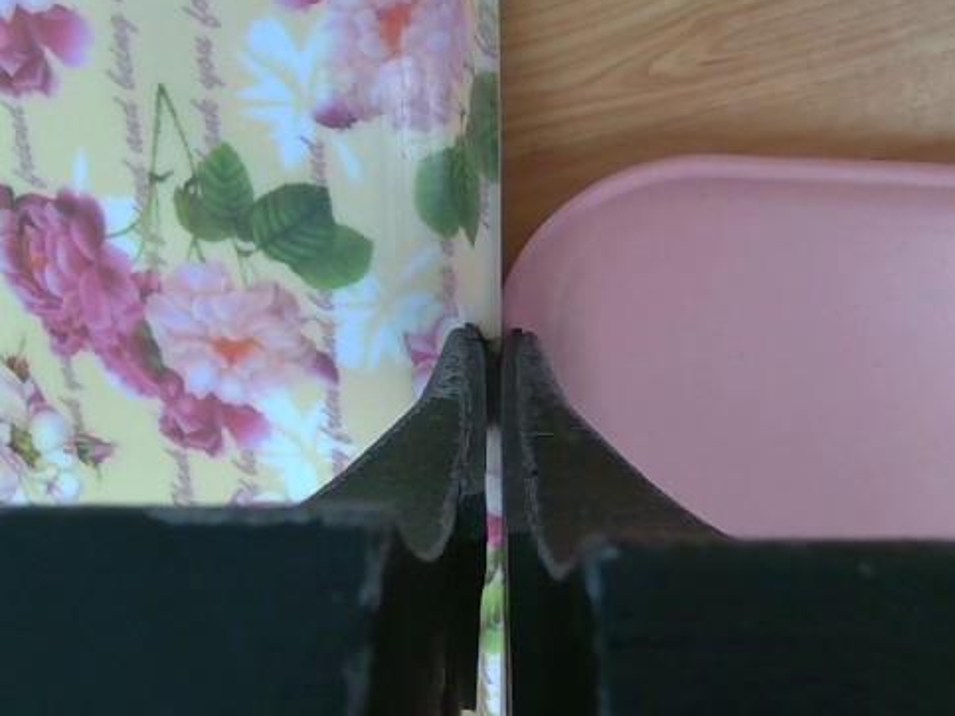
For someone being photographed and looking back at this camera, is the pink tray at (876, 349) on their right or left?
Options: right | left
left
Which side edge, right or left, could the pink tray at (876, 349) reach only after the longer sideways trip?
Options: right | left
left
